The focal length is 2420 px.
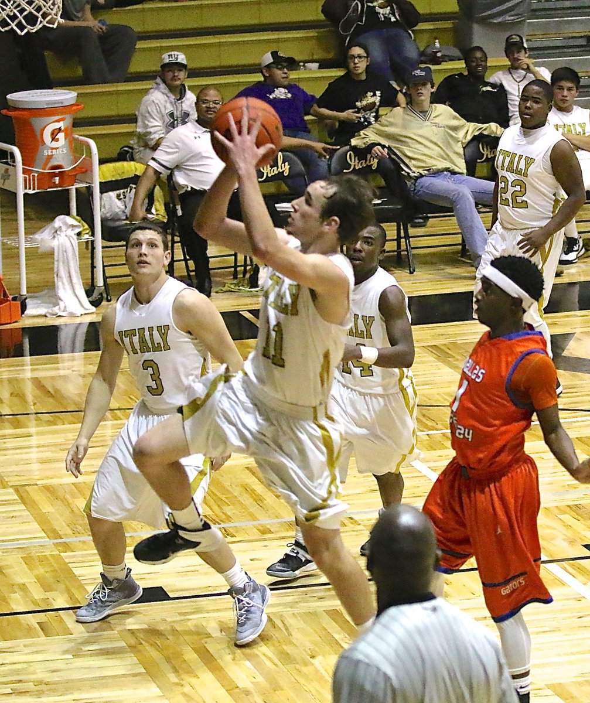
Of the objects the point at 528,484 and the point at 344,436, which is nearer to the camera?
the point at 528,484

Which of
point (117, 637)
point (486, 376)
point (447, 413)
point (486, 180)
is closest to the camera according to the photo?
point (486, 376)

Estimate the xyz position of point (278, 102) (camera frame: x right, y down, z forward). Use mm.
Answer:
(-143, -2093, 20344)

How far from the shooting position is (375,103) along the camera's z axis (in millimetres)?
21000

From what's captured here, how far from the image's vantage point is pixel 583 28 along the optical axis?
26359 millimetres

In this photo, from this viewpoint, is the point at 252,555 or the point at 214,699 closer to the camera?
the point at 214,699

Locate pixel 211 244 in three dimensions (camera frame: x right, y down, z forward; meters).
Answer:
(-0.77, -0.98, 22.12)

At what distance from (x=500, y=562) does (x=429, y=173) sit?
42.4 feet

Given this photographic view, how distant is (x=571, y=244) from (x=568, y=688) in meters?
12.9

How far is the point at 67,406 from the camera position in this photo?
1391cm

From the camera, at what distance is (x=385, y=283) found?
9352 mm

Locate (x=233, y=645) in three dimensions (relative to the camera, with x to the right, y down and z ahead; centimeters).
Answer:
(-22, 104, 862)

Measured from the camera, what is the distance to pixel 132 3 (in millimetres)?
24359

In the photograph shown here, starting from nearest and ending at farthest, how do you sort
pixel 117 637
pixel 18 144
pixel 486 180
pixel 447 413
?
pixel 117 637, pixel 447 413, pixel 18 144, pixel 486 180

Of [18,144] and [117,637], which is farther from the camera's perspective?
[18,144]

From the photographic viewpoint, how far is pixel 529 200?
1361cm

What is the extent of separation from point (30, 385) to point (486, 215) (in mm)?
9621

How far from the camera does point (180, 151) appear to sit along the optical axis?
18.3 m

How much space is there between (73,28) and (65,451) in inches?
426

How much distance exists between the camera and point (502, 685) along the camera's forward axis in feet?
13.8

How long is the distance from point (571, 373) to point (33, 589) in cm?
590

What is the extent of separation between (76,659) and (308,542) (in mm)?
1233

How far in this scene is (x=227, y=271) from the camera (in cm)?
2047
